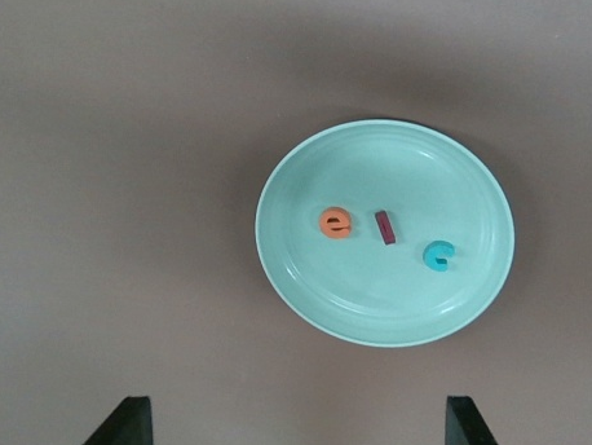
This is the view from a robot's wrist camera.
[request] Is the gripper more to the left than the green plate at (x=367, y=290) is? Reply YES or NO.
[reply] YES
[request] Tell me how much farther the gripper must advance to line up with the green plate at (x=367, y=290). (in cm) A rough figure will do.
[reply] I'd say 26 cm.
